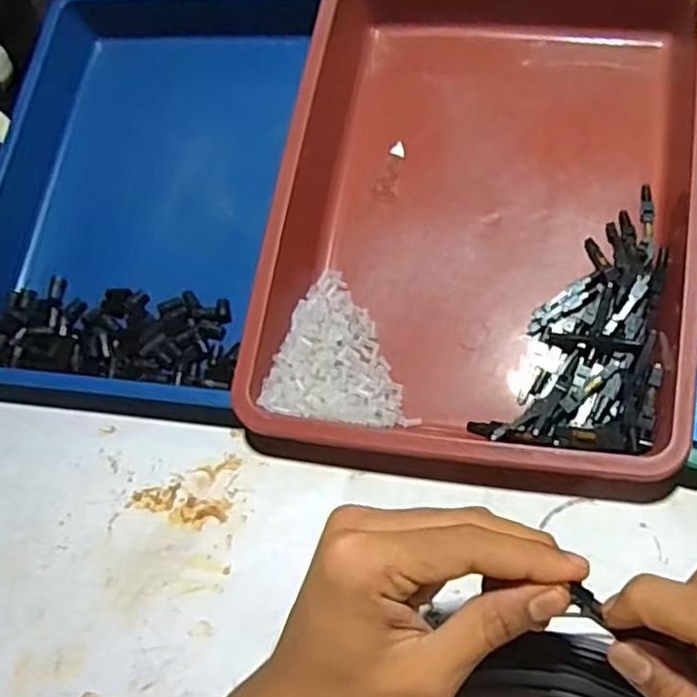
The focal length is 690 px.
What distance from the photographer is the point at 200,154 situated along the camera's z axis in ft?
1.85

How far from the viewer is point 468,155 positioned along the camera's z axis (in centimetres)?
49.6

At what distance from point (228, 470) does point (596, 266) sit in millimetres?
269

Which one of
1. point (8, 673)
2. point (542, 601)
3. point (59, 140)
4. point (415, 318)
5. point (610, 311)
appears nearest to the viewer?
point (542, 601)

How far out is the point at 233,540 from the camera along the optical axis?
41.3cm

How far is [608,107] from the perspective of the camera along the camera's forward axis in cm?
48.2

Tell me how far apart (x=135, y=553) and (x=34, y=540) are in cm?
6.4

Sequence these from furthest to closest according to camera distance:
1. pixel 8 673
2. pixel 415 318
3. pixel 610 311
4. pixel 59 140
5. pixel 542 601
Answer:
1. pixel 59 140
2. pixel 415 318
3. pixel 610 311
4. pixel 8 673
5. pixel 542 601

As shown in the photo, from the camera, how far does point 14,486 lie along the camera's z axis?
468 mm

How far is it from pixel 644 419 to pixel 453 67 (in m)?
0.30

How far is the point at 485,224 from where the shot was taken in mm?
475

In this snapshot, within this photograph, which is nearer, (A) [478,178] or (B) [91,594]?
(B) [91,594]

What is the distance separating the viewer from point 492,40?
1.711ft

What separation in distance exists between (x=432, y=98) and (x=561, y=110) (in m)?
0.10

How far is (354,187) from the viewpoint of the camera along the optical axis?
505 mm

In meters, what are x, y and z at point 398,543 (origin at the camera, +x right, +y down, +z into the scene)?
(0.018, 0.068, 0.239)

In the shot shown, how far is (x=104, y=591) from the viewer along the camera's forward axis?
0.40 meters

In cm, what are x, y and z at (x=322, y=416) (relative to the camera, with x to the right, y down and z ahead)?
(-1.4, 4.2, 43.6)

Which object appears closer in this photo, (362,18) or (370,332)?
(370,332)

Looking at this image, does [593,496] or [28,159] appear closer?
[593,496]

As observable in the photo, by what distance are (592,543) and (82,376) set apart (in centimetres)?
34.0

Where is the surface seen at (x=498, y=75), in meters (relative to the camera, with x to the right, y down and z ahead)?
(0.113, -0.202, 0.512)

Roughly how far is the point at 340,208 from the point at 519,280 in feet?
0.45
